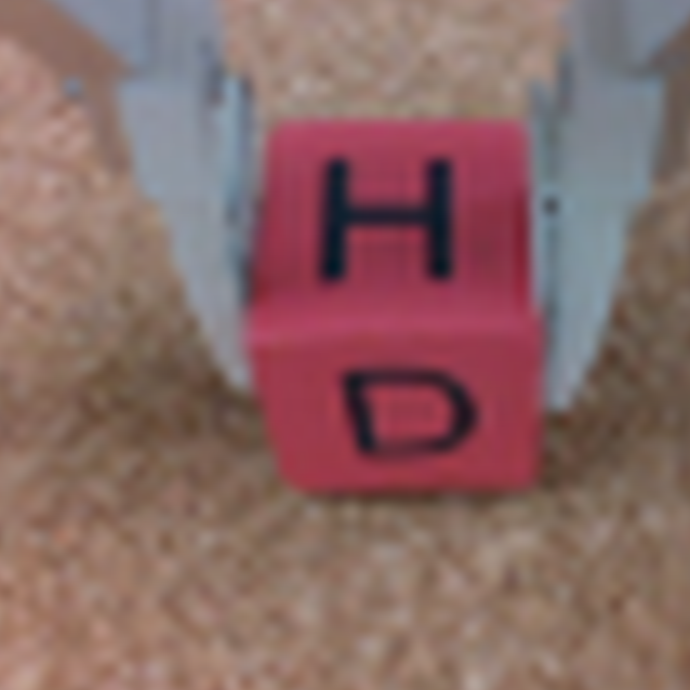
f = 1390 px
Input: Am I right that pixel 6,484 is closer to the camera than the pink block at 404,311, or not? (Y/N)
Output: N
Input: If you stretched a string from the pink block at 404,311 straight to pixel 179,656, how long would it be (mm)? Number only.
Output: 56
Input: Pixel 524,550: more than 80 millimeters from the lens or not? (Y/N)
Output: Y
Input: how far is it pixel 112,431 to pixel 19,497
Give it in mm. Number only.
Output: 16
